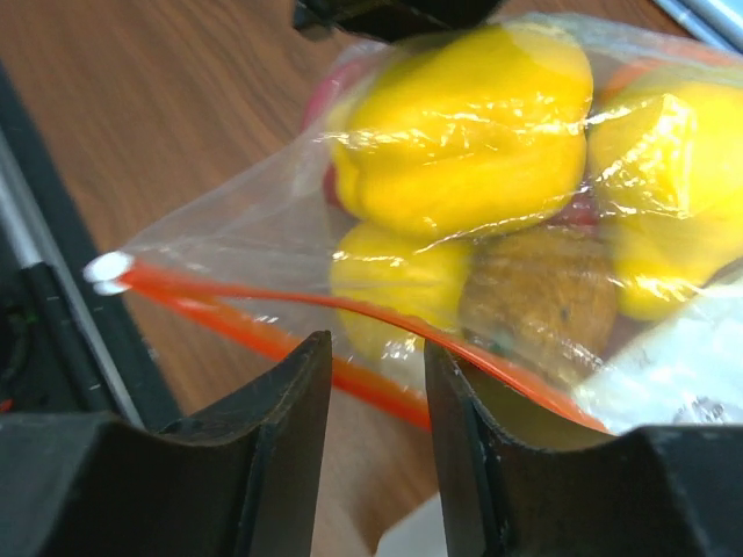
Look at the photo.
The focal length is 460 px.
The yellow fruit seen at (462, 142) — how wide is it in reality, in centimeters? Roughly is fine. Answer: 9 cm
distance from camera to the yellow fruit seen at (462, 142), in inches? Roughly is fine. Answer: 6 in
